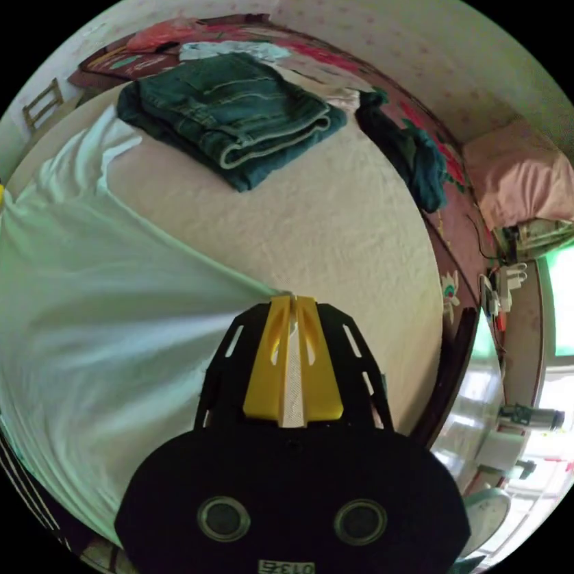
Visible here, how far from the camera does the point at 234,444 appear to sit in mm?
42

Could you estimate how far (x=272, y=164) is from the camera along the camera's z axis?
18.3 centimetres

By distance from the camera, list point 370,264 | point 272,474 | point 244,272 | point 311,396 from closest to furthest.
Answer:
point 272,474
point 311,396
point 244,272
point 370,264

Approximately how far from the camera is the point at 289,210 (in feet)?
0.649

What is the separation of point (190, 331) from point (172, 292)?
1.46 inches

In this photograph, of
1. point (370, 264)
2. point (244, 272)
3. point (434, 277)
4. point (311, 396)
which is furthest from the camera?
point (434, 277)

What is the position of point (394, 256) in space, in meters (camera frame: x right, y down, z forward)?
(0.142, -0.042, 0.231)

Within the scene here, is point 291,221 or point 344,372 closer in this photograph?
point 344,372

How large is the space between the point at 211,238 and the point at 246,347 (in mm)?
126

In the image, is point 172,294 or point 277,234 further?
point 277,234

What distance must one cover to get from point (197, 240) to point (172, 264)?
0.104 feet

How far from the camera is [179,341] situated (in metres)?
0.145

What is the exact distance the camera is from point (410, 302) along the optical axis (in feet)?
0.740

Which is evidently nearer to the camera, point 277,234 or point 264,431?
point 264,431

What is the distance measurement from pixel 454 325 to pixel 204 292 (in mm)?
494

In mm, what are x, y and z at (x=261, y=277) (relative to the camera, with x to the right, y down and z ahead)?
(-24, -9, 176)

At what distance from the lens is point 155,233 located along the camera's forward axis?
6.10 inches

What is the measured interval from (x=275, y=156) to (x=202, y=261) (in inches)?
5.29

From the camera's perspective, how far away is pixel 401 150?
0.286 metres

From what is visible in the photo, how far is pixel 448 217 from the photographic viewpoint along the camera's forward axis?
1.362 feet

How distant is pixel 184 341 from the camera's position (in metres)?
0.146

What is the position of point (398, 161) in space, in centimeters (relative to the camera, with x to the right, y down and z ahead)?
(21.2, -24.7, 29.3)

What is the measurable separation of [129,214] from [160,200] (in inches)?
1.39
